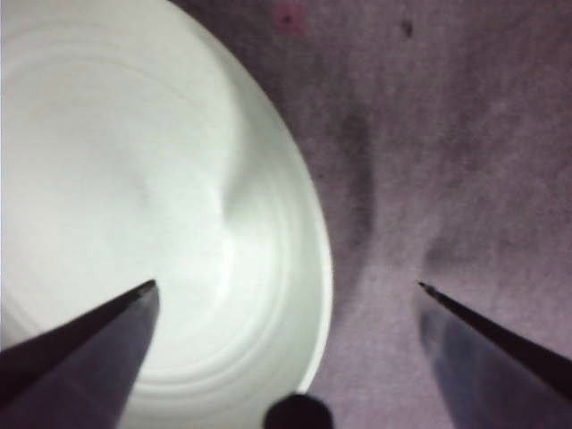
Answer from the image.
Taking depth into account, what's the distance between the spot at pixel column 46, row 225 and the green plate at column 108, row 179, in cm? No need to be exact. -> 4 cm.
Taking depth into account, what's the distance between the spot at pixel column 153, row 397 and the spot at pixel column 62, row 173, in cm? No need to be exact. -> 12 cm.
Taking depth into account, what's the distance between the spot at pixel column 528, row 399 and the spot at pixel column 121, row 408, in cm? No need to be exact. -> 10 cm.
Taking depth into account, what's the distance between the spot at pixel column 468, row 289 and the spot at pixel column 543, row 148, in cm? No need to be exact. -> 5 cm.
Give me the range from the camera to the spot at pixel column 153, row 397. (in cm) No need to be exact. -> 20 cm.
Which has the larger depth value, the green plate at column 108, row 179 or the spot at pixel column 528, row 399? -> The green plate at column 108, row 179.
